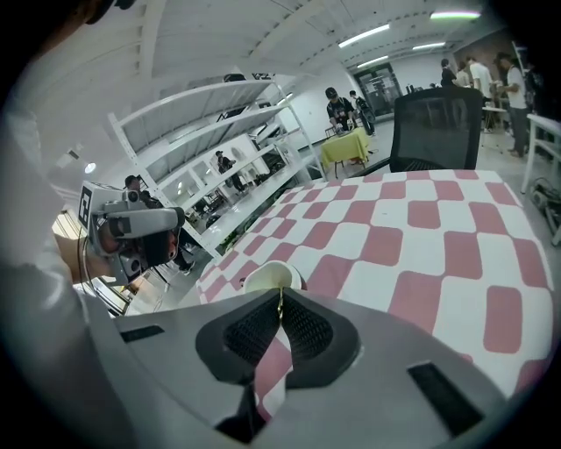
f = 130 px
I'd like the distance from the camera to the spot at [266, 150]. Report lengths in centimetres. A rough figure will do.
132
Is it the case that the spot at [372, 300] is closer to the camera than the cup at [273, 279]?
Yes
Please report the distance between the lens and the spot at [377, 206]. Report lengths in centimetres. A rough figure will do.
27
